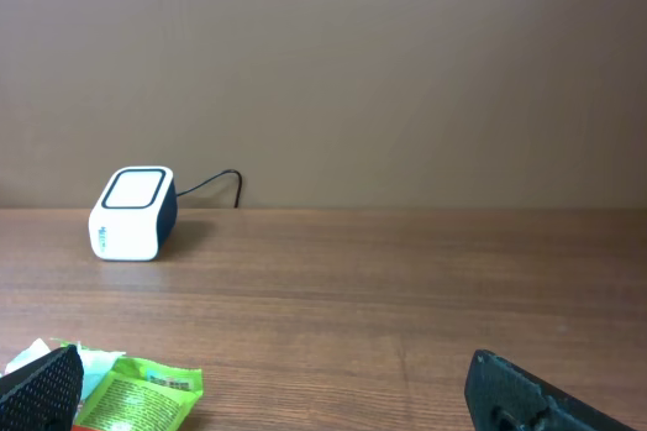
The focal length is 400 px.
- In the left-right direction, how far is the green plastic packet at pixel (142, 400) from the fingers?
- 0.088 m to the left
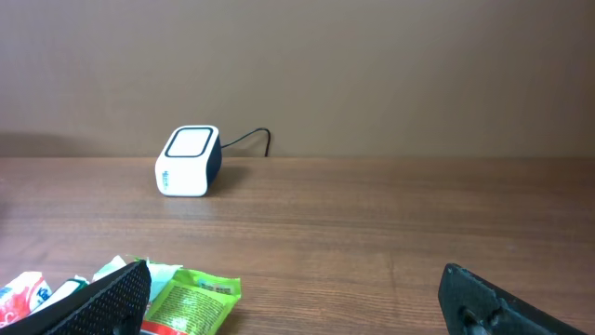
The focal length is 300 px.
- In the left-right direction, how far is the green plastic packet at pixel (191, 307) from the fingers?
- 0.091 m to the left
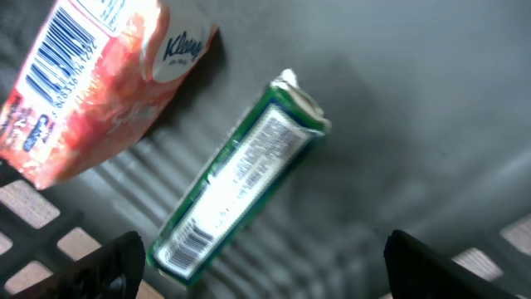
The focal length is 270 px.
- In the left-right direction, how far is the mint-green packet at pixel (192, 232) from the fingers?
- 0.029 m to the left
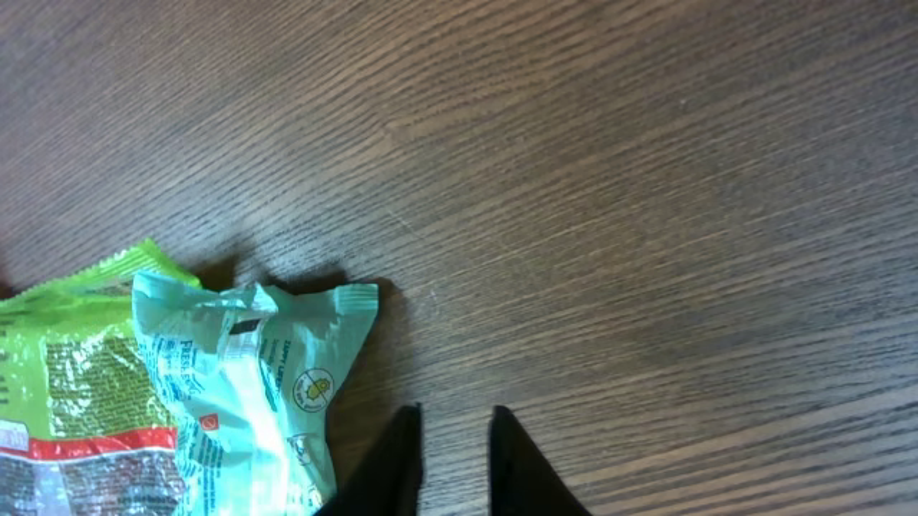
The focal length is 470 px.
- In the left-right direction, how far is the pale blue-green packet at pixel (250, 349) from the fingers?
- 0.065 m to the left
